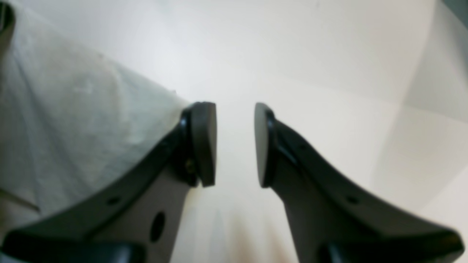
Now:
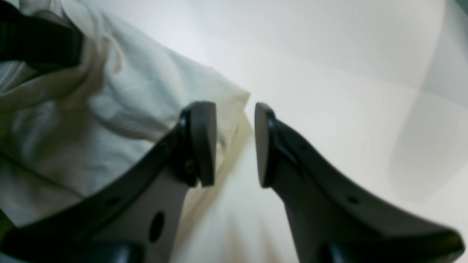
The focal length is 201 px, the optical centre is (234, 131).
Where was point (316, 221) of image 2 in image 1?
on the gripper
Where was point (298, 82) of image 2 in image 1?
[276, 101]
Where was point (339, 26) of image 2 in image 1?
[317, 42]
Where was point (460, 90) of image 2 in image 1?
[441, 102]
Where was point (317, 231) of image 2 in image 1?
on the gripper
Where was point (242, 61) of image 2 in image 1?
[219, 82]
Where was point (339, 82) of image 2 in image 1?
[318, 100]
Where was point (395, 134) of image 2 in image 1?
[376, 150]
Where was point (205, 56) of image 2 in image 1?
[180, 78]
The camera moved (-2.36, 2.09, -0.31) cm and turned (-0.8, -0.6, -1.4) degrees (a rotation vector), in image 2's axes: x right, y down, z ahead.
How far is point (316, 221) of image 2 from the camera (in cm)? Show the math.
Same point in image 1: it moves with the camera, so can't triangulate
Estimated depth ≈ 6.3 cm
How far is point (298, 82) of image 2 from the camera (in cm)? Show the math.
Same point in image 1: (276, 101)
Lens distortion: small
Corrected for the turn = (276, 101) rotated by (0.8, 0.6, 1.4) degrees = (279, 99)
Parallax in x = 279 - 298 = -19 px
Pixels from centre = 279 - 234 = 45 px
Depth = (focal length × move right - pixels from centre × move ahead) / parallax = (201 × (-2.36) - 45 × (-0.31)) / (-19) = (-474.36 - (-13.95)) / (-19) = -460.41 / (-19) = 24.2 cm
